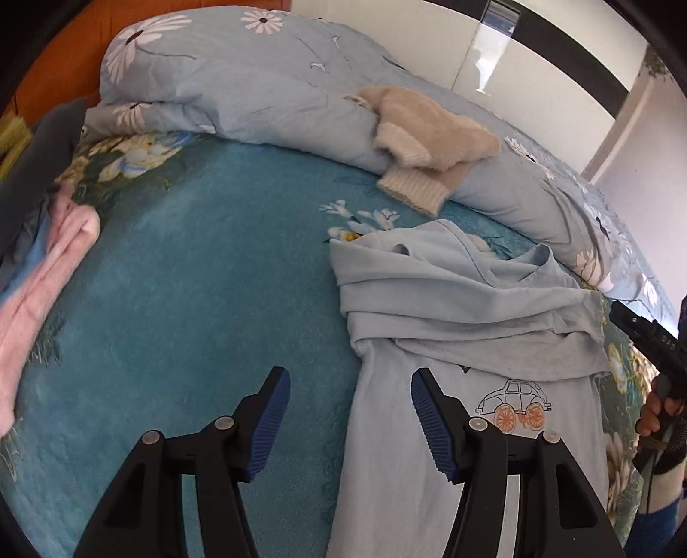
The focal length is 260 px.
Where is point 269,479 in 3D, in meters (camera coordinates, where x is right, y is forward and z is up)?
(-0.049, 0.132, -0.111)

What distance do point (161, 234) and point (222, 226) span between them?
69 mm

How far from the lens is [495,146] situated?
0.323 meters

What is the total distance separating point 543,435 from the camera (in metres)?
0.062

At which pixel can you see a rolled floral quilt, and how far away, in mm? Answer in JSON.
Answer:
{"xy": [258, 86], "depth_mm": 281}

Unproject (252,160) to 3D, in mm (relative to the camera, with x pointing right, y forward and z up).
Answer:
(-129, 300, 188)

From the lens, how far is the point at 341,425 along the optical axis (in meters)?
0.161

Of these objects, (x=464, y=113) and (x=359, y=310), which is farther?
(x=464, y=113)

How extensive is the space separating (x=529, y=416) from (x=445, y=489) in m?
0.107

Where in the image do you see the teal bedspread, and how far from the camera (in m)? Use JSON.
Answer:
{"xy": [193, 279], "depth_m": 0.195}

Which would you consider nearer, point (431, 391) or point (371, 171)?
point (431, 391)

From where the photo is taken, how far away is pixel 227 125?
29.1 cm

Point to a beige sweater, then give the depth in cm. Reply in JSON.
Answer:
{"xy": [430, 129], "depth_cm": 28.1}

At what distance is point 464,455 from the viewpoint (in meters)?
0.065

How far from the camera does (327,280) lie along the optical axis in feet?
0.730

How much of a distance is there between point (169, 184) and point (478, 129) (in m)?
0.446

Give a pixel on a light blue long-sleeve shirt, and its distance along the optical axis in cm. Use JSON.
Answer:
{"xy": [464, 309], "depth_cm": 19.8}

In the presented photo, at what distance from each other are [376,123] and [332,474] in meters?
0.415

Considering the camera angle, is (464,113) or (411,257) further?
(464,113)

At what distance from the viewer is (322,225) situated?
258mm

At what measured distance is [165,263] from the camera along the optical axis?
0.196m
